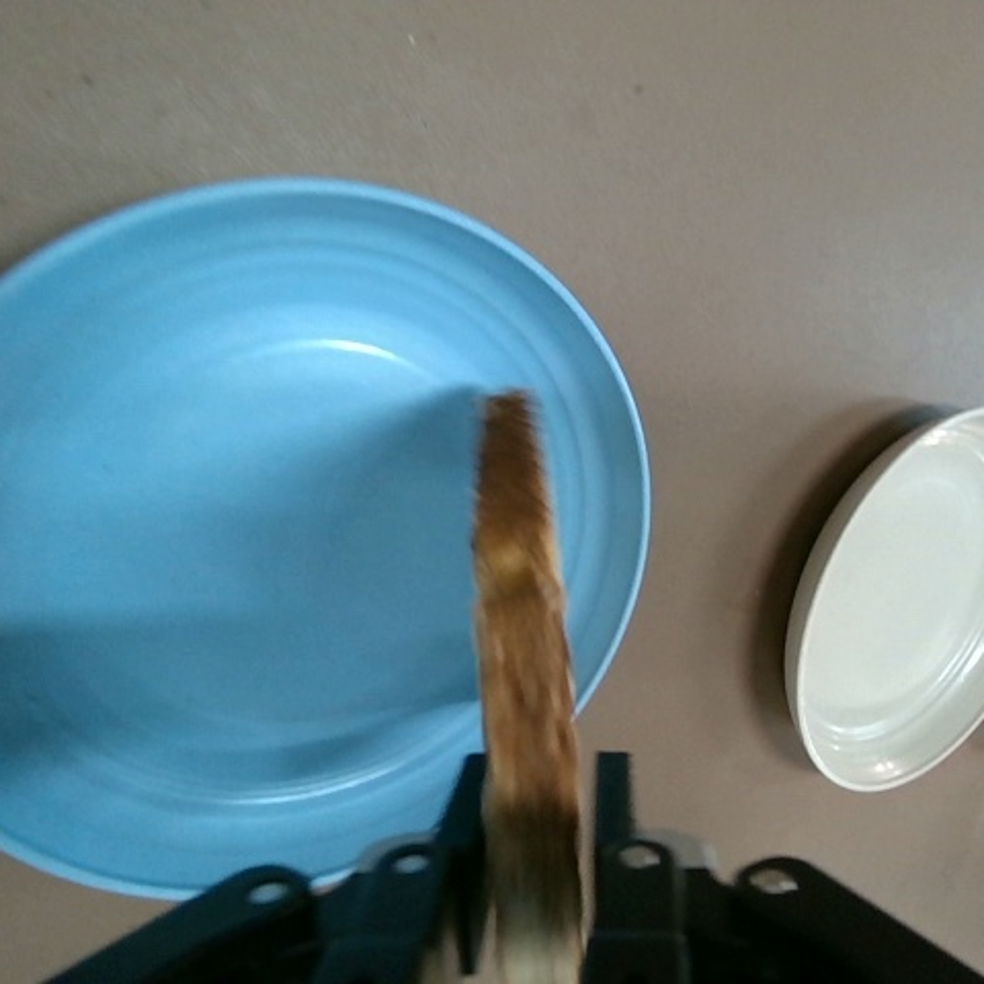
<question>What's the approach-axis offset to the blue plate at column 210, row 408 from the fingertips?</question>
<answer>4.4 cm</answer>
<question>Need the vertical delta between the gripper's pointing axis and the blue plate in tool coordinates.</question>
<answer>8.2 cm up</answer>
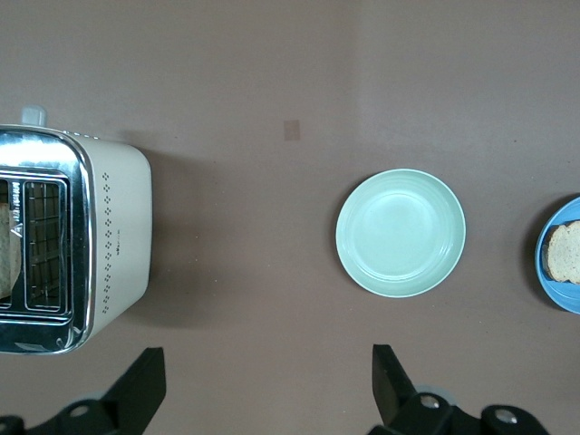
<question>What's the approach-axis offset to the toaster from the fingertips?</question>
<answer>20.4 cm</answer>
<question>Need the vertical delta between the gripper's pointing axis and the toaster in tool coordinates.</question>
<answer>7.6 cm up</answer>
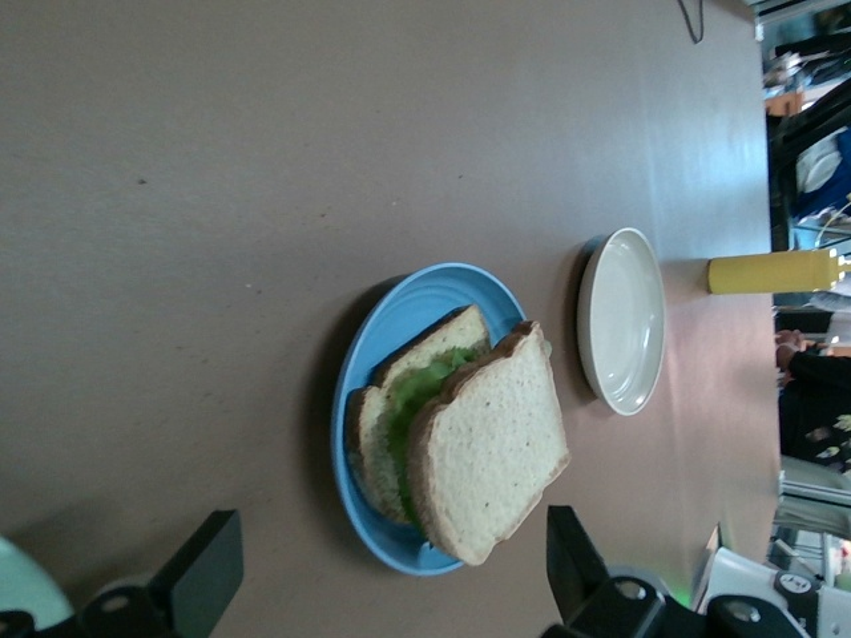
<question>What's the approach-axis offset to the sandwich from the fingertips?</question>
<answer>12.1 cm</answer>
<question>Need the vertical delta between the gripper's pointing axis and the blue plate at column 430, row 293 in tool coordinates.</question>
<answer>6.7 cm up</answer>
